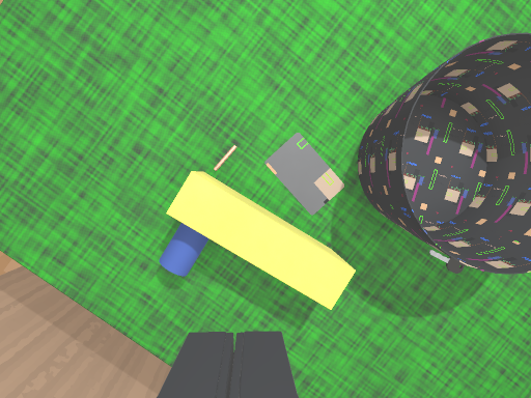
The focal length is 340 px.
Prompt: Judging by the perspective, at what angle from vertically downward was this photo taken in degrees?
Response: 6°

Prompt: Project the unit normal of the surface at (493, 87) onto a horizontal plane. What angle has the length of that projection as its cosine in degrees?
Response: 6°

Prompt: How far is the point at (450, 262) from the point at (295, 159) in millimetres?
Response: 231 millimetres

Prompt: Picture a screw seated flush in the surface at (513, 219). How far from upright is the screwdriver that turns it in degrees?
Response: 84°

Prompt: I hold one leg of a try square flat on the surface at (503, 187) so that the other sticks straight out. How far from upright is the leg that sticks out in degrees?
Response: 83°

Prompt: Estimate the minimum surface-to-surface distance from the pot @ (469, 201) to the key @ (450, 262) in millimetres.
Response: 29 millimetres

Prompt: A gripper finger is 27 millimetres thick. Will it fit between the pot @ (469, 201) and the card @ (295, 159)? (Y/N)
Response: N

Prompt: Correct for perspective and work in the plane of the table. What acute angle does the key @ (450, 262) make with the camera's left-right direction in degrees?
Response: 27°

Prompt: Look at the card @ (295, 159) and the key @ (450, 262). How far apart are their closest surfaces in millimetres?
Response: 134 millimetres

